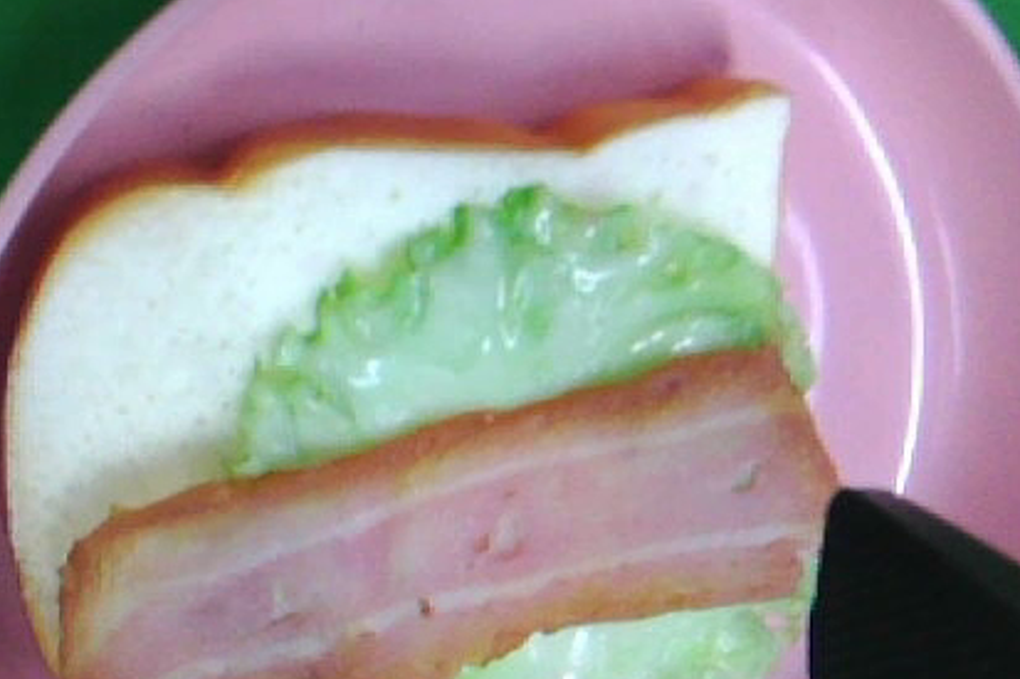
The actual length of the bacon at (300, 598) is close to 5.2 inches.
